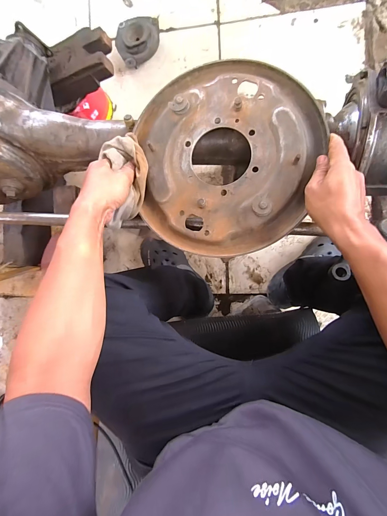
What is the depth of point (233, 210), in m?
0.361
